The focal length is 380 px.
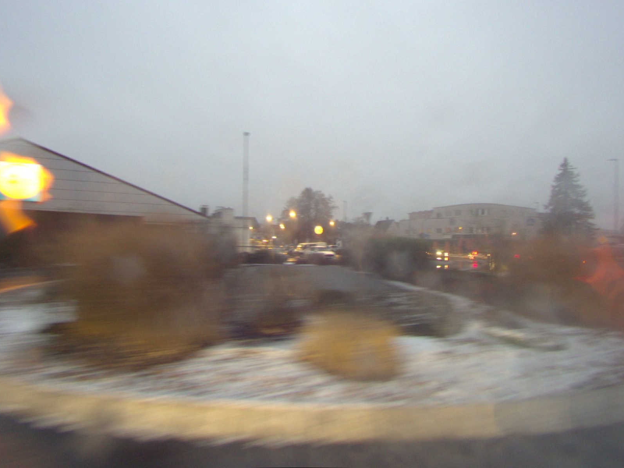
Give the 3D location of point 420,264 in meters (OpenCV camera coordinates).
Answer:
(2.71, 0.73, 9.67)

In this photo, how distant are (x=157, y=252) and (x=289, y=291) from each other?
1.65m

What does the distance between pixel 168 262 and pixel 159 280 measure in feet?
0.69

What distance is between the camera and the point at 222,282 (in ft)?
16.4

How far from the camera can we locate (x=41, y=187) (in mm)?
25773

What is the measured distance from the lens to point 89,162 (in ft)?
88.7

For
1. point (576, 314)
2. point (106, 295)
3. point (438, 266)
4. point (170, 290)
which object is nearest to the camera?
point (170, 290)

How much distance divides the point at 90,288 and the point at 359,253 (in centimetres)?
905

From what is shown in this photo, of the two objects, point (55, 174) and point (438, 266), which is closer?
point (438, 266)

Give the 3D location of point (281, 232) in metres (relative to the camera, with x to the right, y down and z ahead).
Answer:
(-4.78, -0.28, 60.55)

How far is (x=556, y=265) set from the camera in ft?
22.2

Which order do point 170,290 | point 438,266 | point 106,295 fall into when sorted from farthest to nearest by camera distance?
point 438,266
point 106,295
point 170,290

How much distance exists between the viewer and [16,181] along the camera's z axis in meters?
24.9

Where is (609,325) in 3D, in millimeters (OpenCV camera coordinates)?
(4511, 1329, 5926)

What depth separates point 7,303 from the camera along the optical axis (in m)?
6.88

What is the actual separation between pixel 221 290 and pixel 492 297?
12.8 ft

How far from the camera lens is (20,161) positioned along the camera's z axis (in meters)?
25.0

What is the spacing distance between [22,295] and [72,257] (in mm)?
4426

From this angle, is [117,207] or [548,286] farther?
[117,207]

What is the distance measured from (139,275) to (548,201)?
6519 centimetres

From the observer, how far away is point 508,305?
5.44 metres

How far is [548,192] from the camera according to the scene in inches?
2319

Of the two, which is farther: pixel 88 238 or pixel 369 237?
pixel 369 237
